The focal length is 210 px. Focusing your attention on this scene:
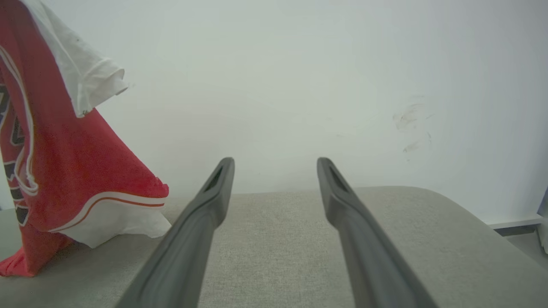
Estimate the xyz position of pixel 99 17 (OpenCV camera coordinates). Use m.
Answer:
(-0.430, -0.336, 0.497)

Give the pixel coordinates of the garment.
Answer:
[64,179]

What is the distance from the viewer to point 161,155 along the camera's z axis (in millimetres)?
607

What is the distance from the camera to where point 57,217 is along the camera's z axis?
243 millimetres

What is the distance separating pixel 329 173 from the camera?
0.093 metres

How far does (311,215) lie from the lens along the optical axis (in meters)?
0.364

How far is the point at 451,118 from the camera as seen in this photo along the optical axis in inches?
22.31

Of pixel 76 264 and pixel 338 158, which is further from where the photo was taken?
pixel 338 158

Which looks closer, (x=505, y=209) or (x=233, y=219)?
(x=233, y=219)

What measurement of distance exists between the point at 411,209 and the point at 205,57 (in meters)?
0.563

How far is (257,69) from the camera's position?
533 mm

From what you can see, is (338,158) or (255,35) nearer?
(255,35)

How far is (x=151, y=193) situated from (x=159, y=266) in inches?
10.99

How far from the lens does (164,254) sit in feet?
0.198

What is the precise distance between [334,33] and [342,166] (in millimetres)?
352

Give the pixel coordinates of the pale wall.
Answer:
[278, 86]

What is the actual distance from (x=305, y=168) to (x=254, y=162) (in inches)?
5.93

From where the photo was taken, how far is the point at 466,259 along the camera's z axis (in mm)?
261

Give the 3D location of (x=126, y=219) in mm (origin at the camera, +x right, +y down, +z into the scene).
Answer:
(-221, 102, 309)
